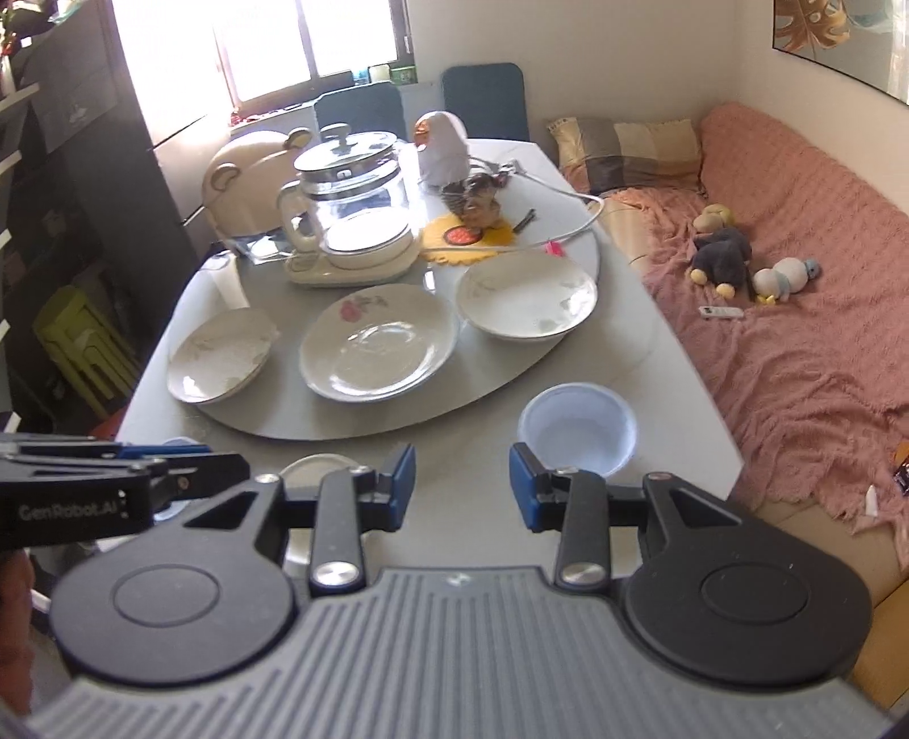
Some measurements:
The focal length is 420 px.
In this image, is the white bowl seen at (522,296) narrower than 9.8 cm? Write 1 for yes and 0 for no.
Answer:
0
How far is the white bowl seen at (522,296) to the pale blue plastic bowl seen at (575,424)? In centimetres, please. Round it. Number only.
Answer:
20
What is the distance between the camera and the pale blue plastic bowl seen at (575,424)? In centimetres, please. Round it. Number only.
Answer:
45
